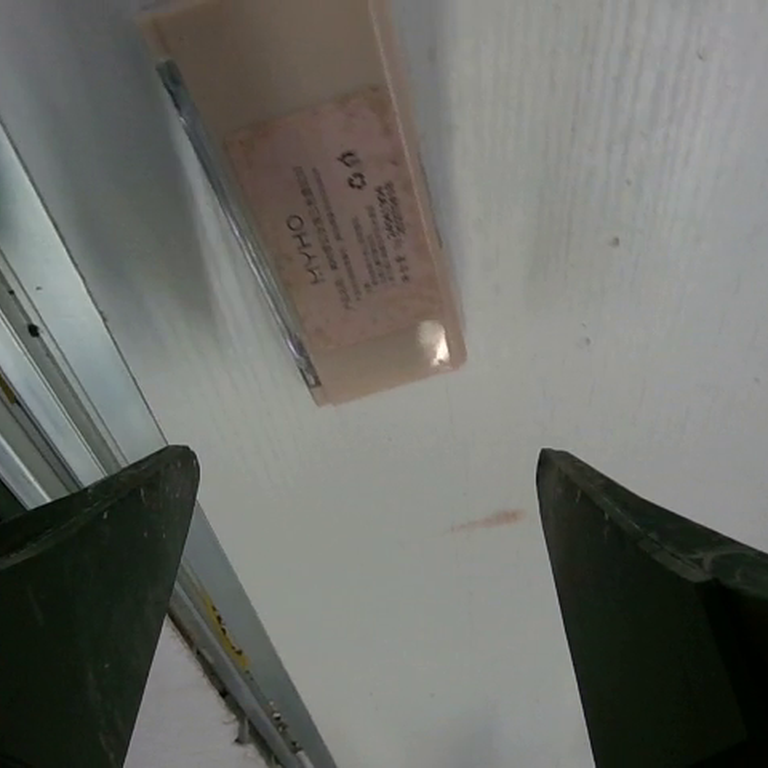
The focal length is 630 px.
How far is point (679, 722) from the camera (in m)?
0.077
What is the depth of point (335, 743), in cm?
38.0
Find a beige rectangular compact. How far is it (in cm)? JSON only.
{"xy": [290, 95], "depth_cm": 12.6}
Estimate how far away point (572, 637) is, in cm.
12.4
